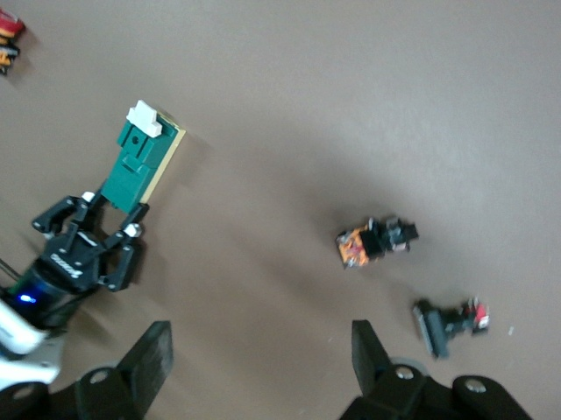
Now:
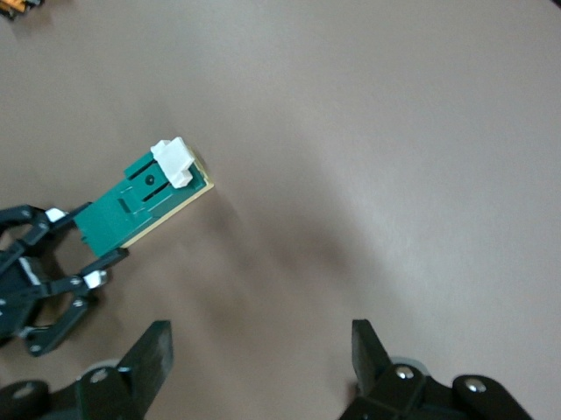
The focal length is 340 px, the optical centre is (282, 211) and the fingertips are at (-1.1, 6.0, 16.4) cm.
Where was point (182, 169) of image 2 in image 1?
[151, 122]
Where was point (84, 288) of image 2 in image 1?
[127, 238]
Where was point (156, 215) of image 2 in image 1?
[152, 167]
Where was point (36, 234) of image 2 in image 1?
[81, 213]
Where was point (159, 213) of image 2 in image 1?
[154, 164]
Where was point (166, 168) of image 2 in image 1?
[141, 126]
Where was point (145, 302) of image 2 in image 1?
[175, 239]
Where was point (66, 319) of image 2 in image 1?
[123, 262]
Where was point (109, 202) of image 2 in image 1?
[118, 171]
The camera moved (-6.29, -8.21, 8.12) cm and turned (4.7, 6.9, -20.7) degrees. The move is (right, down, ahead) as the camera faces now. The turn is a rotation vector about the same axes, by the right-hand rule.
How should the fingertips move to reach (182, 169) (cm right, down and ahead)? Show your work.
In image 1: (151, 122)
Lens distortion: small
Without the rotation = (151, 122) rotated by (-4.7, -6.9, 20.7) degrees = (143, 98)
Parallax in y = 98 − 169 = -71 px
Pixels from centre = 98 − 211 = -113 px
Depth = (focal length × move down − pixels from centre × move ahead) / parallax = (340 × (-8.21) − (-113) × 8.12) / (-71) = (-2791.4 − (-917.56)) / (-71) = -1873.84 / (-71) = 26.4 cm
Right of the camera = (x − centre x) × depth / focal length = (182 − 282) × 26.4 / 340 = -7.8 cm
Down from the camera = (y − centre y) × depth / focal length = (169 − 211) × 26.4 / 340 = -3.3 cm
Offset = (right, down, depth) − fingertips = (-7.8, -3.3, 26.4) − (-1.1, 6.0, 16.4) = (-6.7, -9.3, 10.0) cm
Between the fingers? no
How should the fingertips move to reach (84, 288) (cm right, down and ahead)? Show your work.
In image 1: (127, 238)
Lens distortion: small
Without the rotation = (127, 238) rotated by (-4.7, -6.9, 20.7) degrees = (70, 200)
Parallax in y = 200 − 288 = -88 px
Pixels from centre = 200 − 211 = -11 px
Depth = (focal length × move down − pixels from centre × move ahead) / parallax = (340 × (-8.21) − (-11) × 8.12) / (-88) = (-2791.4 − (-89.32)) / (-88) = -2702.08 / (-88) = 30.7 cm
Right of the camera ≈ -18.1 cm
Down from the camera ≈ 7.0 cm
Offset = (right, down, depth) − fingertips = (-18.1, 7.0, 30.7) − (-1.1, 6.0, 16.4) = (-17.0, 1.0, 14.3) cm
Between the fingers? no
